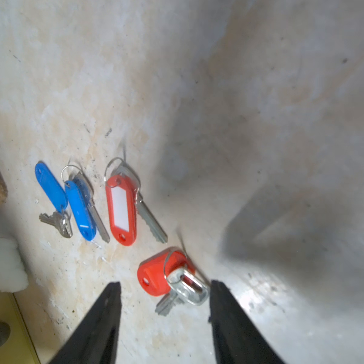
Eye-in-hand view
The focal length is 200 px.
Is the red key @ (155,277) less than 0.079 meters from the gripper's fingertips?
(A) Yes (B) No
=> A
